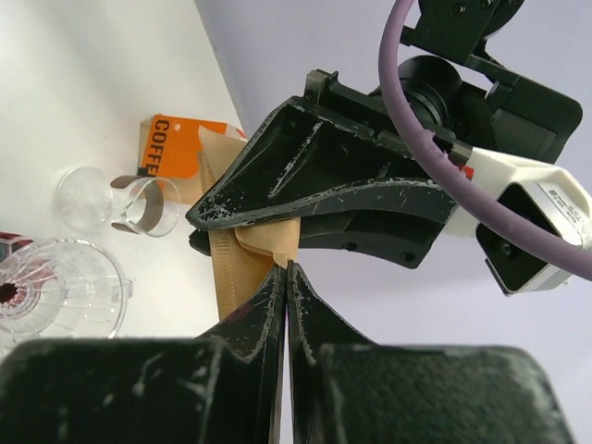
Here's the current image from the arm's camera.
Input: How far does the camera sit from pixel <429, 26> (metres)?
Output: 0.199
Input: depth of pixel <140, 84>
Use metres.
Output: 0.543
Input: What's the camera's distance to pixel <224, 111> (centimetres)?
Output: 73.4
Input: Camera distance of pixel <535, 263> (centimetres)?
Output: 16.0
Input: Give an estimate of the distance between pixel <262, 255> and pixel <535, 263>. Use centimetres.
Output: 12.2
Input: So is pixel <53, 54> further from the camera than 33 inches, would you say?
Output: no
